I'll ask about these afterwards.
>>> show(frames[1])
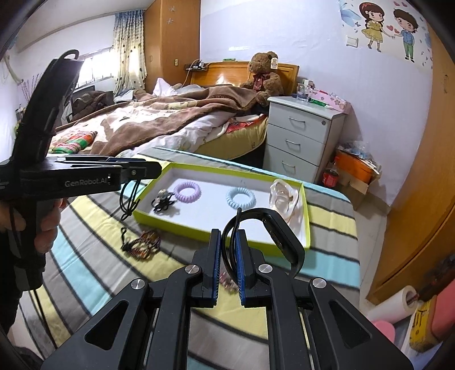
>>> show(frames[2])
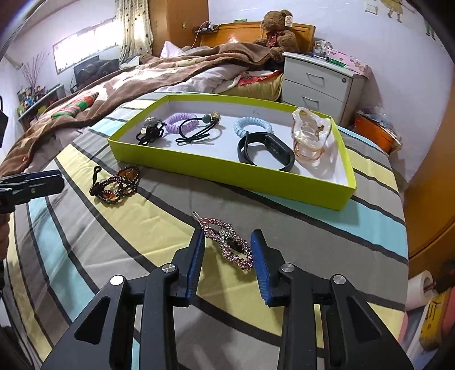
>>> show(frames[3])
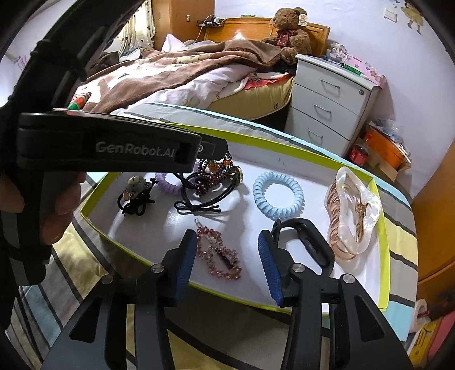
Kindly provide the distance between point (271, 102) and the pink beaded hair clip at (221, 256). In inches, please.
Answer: 32.9
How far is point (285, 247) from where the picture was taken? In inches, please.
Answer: 5.5
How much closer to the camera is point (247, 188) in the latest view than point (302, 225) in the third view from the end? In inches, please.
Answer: 3.2
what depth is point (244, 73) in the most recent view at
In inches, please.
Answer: 26.9
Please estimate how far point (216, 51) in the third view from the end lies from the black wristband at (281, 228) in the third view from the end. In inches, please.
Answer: 87.5
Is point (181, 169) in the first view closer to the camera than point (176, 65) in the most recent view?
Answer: yep
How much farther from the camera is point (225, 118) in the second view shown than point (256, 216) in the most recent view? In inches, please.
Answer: 3.8
